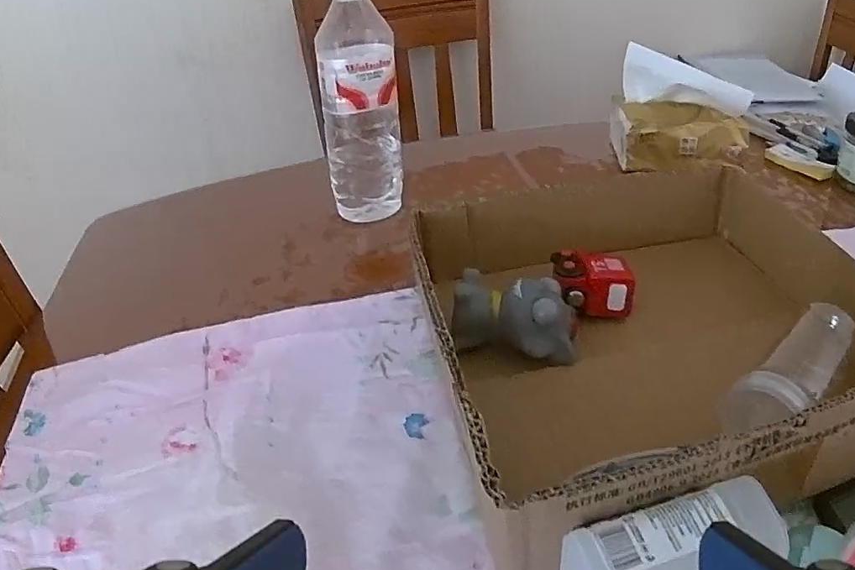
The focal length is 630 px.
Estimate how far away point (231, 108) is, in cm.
111.4
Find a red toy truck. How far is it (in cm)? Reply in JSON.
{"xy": [595, 283], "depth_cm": 37.7}
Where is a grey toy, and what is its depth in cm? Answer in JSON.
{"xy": [526, 317], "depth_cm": 34.6}
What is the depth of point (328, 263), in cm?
48.8
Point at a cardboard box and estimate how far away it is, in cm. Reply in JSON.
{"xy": [619, 431], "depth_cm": 32.7}
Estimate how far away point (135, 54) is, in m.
0.965
